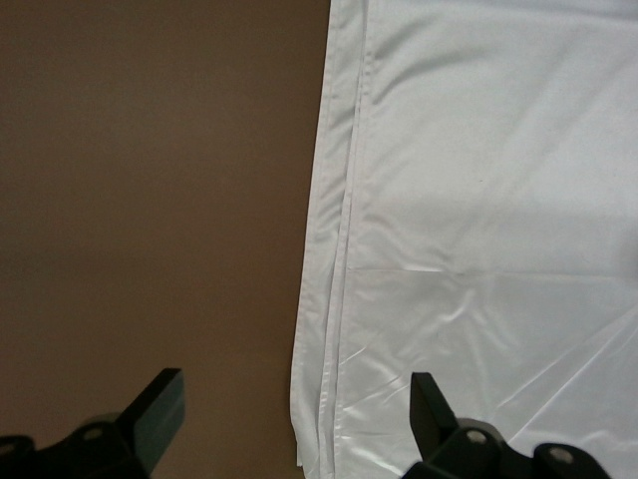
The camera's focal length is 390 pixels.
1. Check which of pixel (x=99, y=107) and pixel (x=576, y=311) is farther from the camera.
pixel (x=576, y=311)
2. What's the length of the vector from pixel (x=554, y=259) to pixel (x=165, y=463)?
62 cm
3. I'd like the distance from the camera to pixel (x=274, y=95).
46 cm
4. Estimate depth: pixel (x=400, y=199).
49 cm
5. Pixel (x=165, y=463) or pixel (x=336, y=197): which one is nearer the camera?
pixel (x=336, y=197)
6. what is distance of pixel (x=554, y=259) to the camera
51 cm
